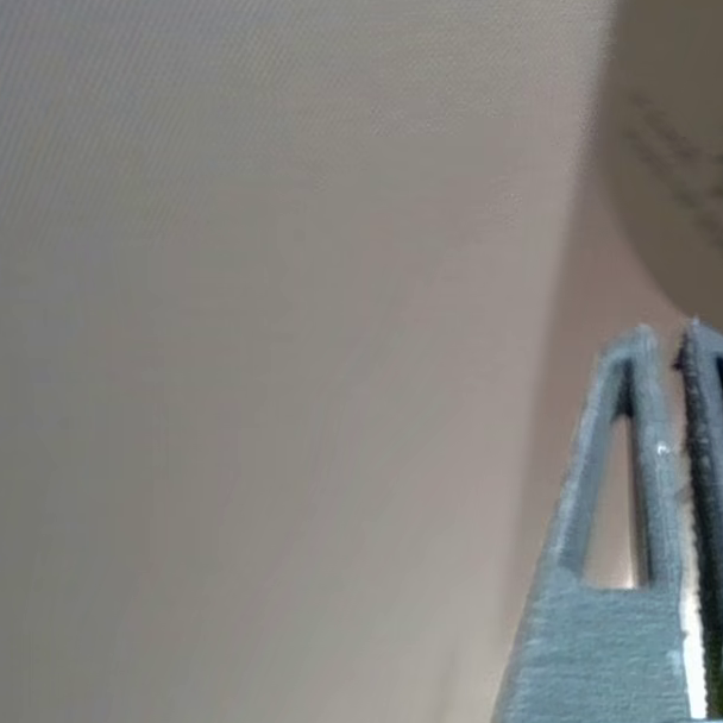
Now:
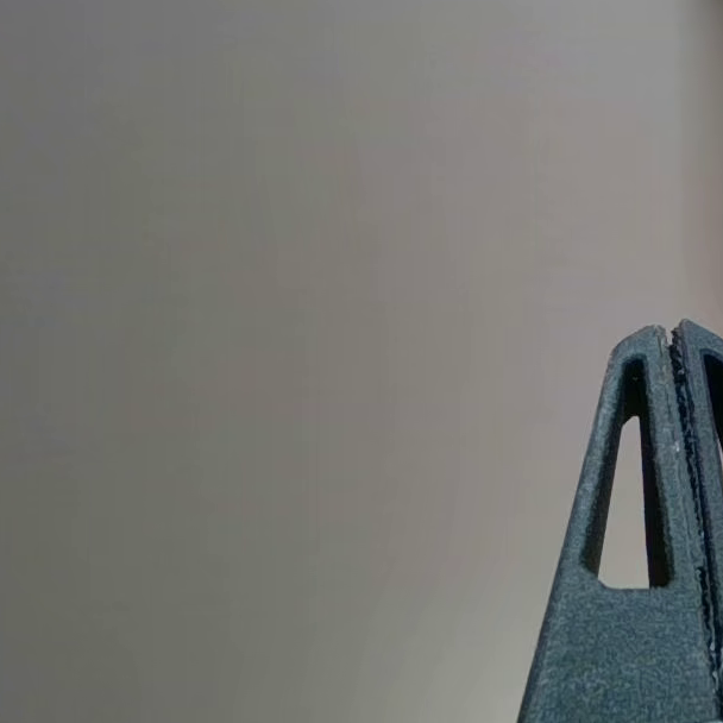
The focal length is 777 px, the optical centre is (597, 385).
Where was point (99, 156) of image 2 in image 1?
out of view
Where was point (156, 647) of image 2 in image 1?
out of view
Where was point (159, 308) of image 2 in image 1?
out of view
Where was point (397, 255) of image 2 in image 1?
[48, 438]
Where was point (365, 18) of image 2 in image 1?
out of view
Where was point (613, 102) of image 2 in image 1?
[449, 242]
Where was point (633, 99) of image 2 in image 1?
[483, 238]
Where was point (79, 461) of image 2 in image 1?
out of view
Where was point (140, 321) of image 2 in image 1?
out of view
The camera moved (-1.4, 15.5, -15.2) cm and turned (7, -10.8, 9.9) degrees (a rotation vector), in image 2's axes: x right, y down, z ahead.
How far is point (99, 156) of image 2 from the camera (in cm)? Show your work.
Same point in image 1: out of view, so can't triangulate
Depth by eye ≈ 34.5 cm
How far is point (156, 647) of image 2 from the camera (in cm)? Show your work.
Same point in image 1: out of view, so can't triangulate
Depth by eye ≈ 50.6 cm
